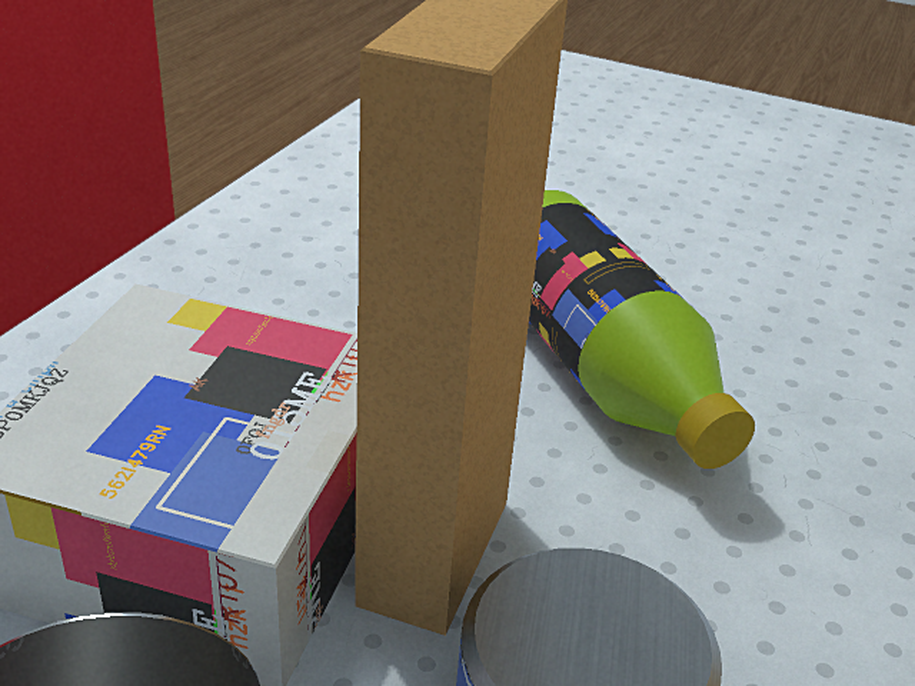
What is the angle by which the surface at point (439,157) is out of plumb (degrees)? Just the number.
0
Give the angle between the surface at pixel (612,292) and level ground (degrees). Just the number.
25
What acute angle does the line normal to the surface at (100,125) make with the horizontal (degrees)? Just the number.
0
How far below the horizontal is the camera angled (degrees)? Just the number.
35
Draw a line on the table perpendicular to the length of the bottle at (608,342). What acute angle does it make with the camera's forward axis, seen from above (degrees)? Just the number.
67
